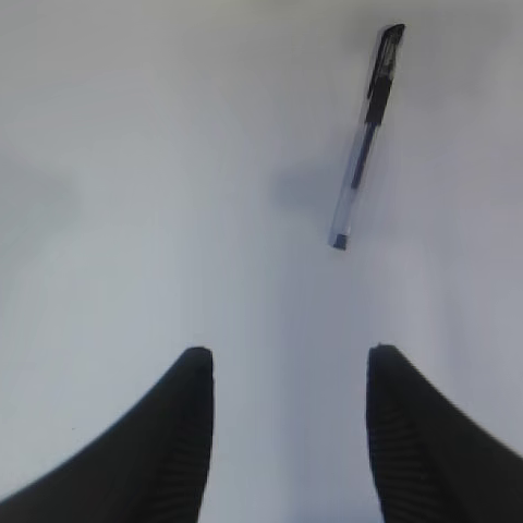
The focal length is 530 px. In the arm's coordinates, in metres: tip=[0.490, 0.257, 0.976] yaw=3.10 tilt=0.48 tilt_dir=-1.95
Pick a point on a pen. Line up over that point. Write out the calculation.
Pen: pixel (384, 70)
Where the gripper would land: (226, 325)
Offset right in the picture ≈ 0.096 m
Offset up in the picture ≈ 0.161 m
Picture right, in the arm's axes = (cos(yaw), sin(yaw)) = (cos(3.10), sin(3.10)) = (-0.999, 0.042)
Picture up, in the arm's axes = (-sin(yaw), cos(yaw)) = (-0.042, -0.999)
Move = offset right × picture right + offset up × picture up = 0.096 × (-0.999, 0.042) + 0.161 × (-0.042, -0.999) = (-0.103, -0.157) m
New position = tip + move = (0.490, 0.257) + (-0.103, -0.157) = (0.387, 0.100) m
Length of the move = √((-0.103)² + (-0.157)²) = 0.188 m
Already lined up (within 0.02 m)? 0.188 ≥ 0.02, so no
